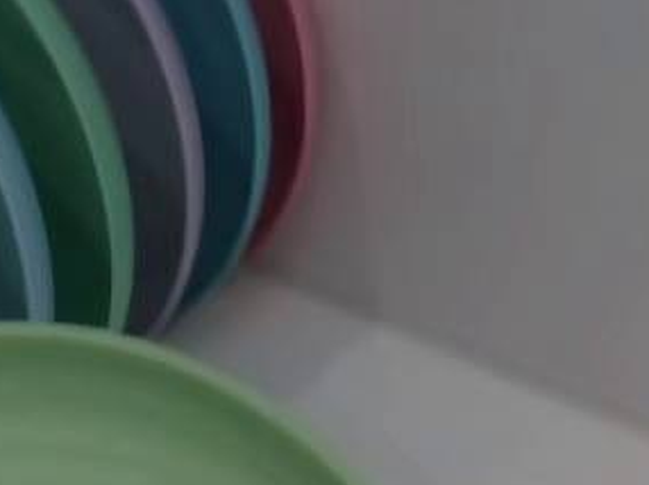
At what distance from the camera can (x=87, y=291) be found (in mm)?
389

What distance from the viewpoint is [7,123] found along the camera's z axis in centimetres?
36.6

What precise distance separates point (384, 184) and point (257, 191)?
0.06 m

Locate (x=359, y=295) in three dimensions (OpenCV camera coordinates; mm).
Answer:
(13, 20, 520)

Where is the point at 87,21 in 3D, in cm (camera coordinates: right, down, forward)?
(-7.0, -6.6, 40.0)

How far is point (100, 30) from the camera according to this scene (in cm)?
39.9

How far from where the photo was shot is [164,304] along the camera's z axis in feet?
1.40

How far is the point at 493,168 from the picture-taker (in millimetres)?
455

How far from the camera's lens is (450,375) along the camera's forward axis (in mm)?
501

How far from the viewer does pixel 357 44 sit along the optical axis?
45.8 cm

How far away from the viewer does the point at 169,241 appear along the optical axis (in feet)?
1.35

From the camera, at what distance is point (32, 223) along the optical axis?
1.193 feet

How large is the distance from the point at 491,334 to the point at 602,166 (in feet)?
0.28

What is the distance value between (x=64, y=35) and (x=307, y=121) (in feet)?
0.34

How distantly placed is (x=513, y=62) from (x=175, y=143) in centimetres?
10.9

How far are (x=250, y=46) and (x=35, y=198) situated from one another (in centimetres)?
9.1

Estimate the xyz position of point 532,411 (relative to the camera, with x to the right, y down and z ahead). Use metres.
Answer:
(0.071, 0.058, 0.487)

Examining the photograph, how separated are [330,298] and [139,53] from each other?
162 millimetres
